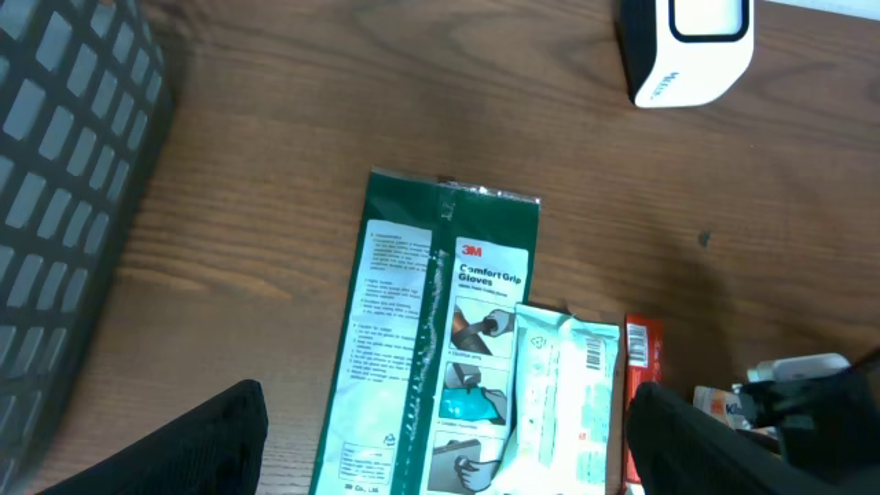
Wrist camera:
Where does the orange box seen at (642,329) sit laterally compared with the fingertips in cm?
16.0 cm to the right.
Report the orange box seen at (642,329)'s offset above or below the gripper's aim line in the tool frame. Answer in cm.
14.3 cm down.
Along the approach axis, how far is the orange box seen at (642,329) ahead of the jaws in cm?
Approx. 22.1 cm.
